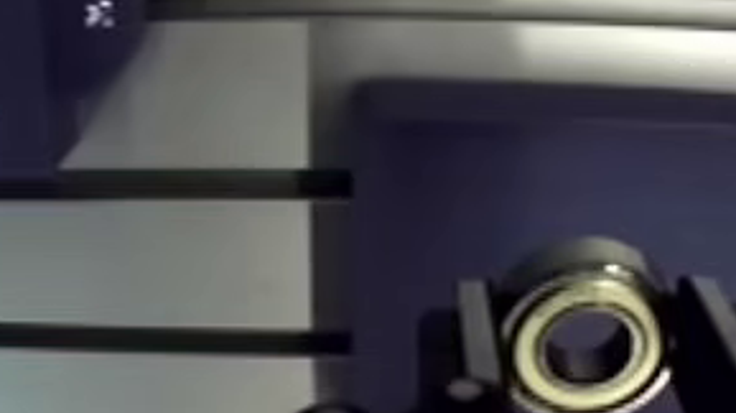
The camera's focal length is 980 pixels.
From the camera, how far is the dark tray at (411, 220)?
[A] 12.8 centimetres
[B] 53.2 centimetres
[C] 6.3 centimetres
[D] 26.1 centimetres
D
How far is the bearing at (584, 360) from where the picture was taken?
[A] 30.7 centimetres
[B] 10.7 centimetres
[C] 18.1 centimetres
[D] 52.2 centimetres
C
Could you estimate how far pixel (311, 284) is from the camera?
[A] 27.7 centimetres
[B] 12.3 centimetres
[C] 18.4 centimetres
A
